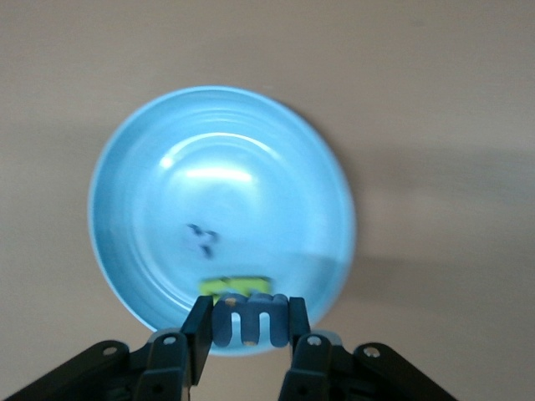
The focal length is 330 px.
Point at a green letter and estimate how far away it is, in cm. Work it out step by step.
Location: (237, 286)
Edges: (200, 292), (271, 282)
Span in the image = sqrt((271 - 200)**2 + (292 - 282)**2) = 72 px
Physical span ~ 5.9 cm
Depth = focal length * physical span / span in the image = 330 * 5.9 / 72 = 27.0 cm
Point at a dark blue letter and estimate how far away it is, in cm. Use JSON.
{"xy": [252, 307], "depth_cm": 14.8}
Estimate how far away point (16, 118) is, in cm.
27.7
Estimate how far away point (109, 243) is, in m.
0.26
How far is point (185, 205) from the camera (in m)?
0.26
